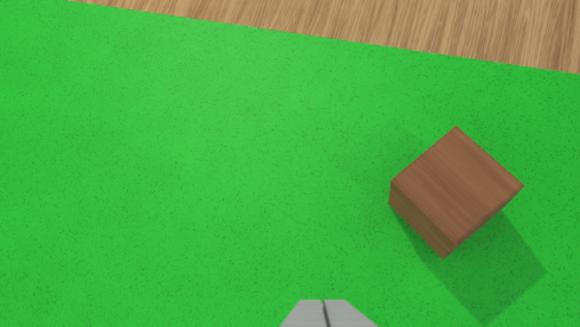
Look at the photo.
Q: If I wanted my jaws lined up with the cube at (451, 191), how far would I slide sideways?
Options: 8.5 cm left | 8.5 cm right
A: 8.5 cm right
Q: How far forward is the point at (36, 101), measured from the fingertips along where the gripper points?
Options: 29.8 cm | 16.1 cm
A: 29.8 cm
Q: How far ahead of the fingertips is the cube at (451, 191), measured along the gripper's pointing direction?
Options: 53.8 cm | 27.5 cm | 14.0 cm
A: 14.0 cm
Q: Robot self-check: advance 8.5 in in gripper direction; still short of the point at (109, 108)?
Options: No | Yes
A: Yes
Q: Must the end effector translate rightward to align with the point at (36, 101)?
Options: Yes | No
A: No
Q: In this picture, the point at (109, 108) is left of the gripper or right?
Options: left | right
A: left
